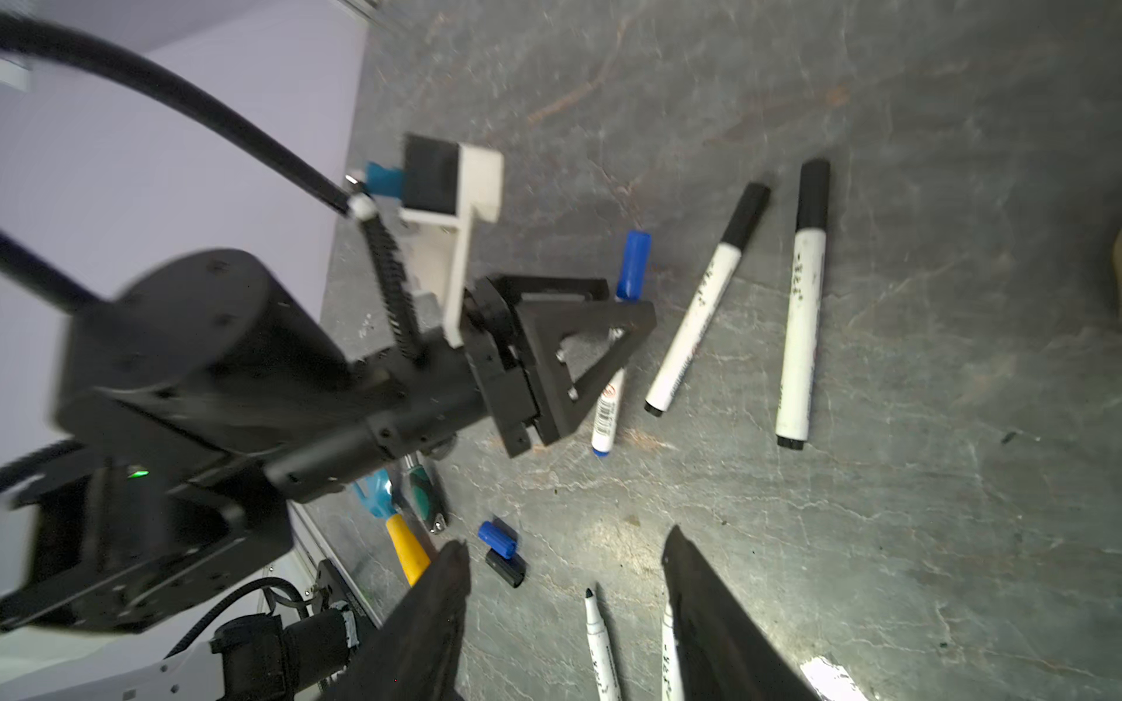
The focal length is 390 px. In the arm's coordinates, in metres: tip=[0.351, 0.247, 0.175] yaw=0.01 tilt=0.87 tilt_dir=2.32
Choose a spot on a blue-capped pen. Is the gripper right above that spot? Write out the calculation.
Blue-capped pen: pixel (609, 410)
Going straight down, the gripper lands at: (743, 466)
Gap right in the picture: about -0.076 m
Gap up in the picture: about 0.028 m
Picture right, in the arm's axes = (cos(yaw), sin(yaw)) = (cos(0.01), sin(0.01)) = (1.000, 0.010)
Picture up, in the arm's axes = (-sin(yaw), cos(yaw)) = (-0.010, 1.000)
Move = gap right * picture right + gap up * picture up = -0.076 * (1.000, 0.010) + 0.028 * (-0.010, 1.000) = (-0.076, 0.027) m
New position = tip + move = (0.351, 0.247) + (-0.076, 0.027) = (0.275, 0.274) m
Distance to move = sqrt((-0.076)^2 + 0.027^2) = 0.081 m
Lined up (within 0.02 m)? 0.081 >= 0.02, so no
